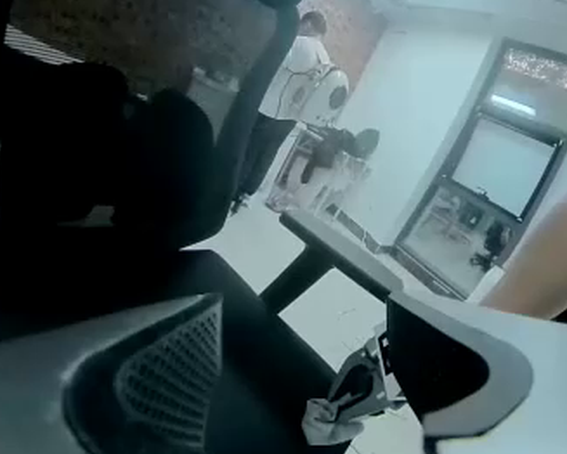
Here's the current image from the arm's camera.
**Which one is more in the foreground, the seat at <186, 288> or pixel <330, 208>?**
seat at <186, 288>

**Which one is more in the foreground, pixel <423, 92> or pixel <338, 302>?**
pixel <338, 302>

**Which one is more in the foreground, pixel <378, 92> or pixel <290, 293>?**
pixel <290, 293>

